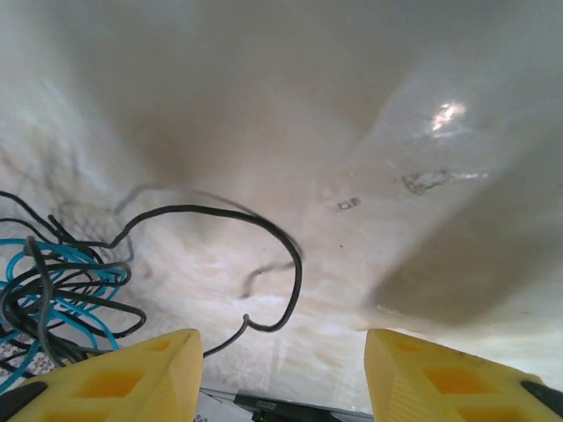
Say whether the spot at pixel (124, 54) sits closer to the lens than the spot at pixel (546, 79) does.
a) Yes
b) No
b) No
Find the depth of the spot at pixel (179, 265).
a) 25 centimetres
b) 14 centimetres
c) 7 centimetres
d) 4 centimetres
b) 14 centimetres
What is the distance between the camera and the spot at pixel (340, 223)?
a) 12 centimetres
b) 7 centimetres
b) 7 centimetres
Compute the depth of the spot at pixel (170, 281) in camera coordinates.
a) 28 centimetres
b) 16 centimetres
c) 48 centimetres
b) 16 centimetres
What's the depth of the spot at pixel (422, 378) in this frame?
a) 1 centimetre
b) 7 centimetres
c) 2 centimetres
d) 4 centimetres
b) 7 centimetres
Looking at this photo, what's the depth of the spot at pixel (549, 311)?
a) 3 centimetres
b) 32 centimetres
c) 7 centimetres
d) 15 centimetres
c) 7 centimetres
